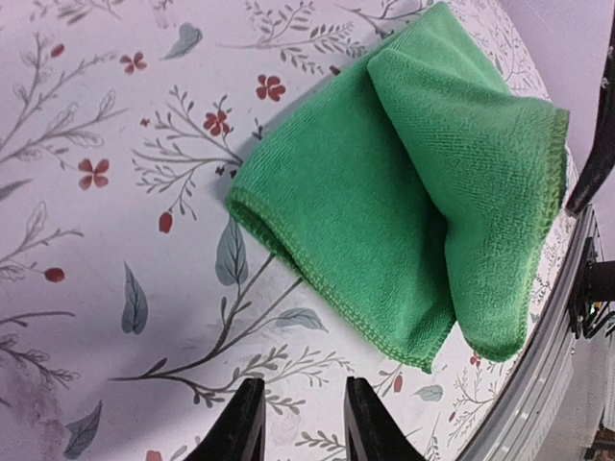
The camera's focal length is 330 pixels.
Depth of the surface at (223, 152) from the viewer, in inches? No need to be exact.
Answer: 5 inches
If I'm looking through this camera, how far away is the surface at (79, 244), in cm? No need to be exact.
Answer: 10 centimetres
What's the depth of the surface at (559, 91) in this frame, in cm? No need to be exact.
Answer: 43 centimetres
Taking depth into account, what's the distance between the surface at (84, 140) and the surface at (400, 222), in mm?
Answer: 158 millimetres
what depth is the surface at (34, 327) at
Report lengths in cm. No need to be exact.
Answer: 9 centimetres
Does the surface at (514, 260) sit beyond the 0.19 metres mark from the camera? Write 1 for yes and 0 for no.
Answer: 0
